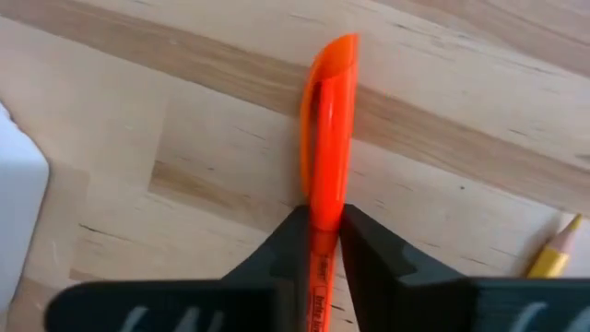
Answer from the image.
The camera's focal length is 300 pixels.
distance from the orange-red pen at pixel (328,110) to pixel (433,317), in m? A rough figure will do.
0.06 m
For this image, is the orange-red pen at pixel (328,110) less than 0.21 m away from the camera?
yes
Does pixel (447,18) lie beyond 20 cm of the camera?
no
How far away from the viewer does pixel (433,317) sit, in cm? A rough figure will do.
5 cm
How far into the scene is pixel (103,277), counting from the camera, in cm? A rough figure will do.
12 cm
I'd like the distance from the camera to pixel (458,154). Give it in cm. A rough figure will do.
10 cm
